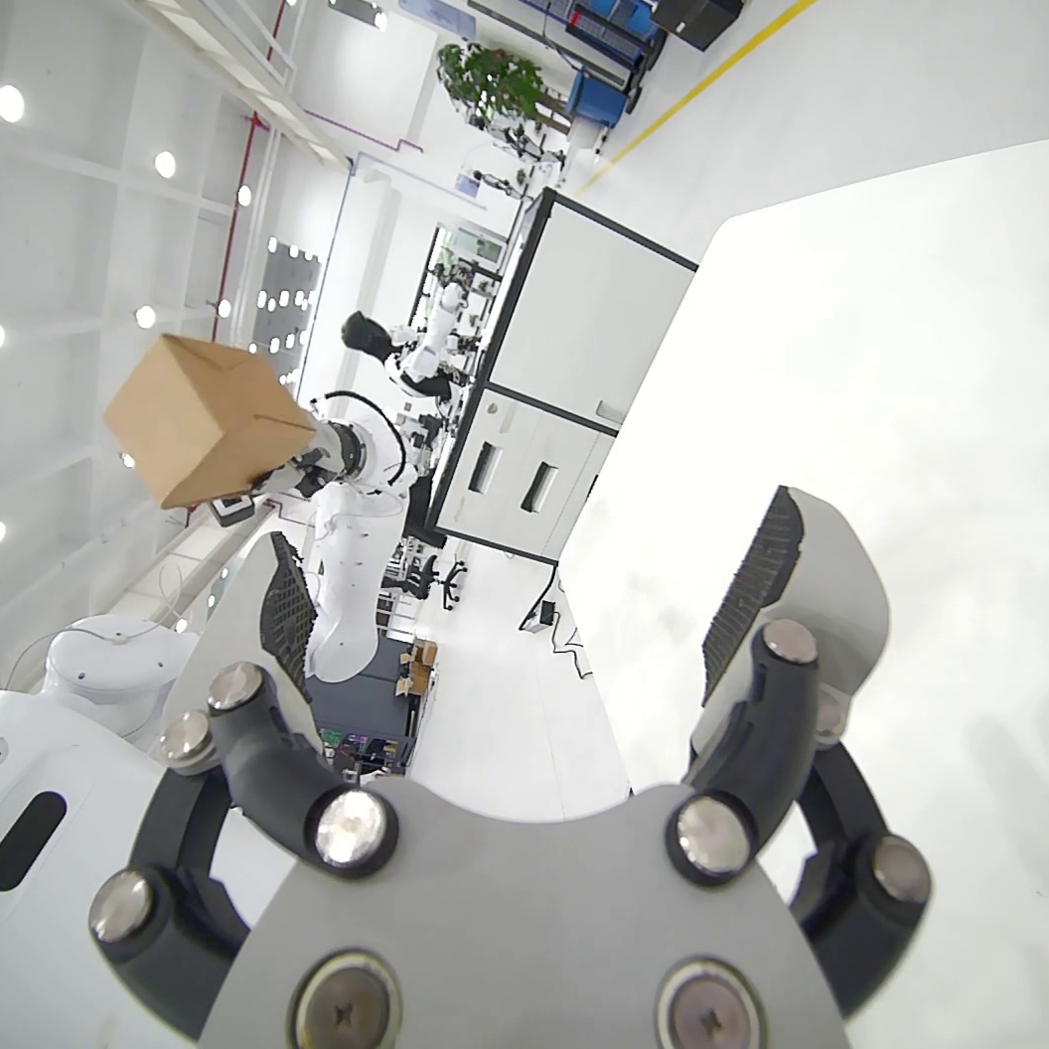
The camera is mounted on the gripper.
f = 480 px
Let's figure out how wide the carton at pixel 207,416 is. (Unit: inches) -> Just about 4 in.
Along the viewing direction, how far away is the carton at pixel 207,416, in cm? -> About 28 cm from the camera.
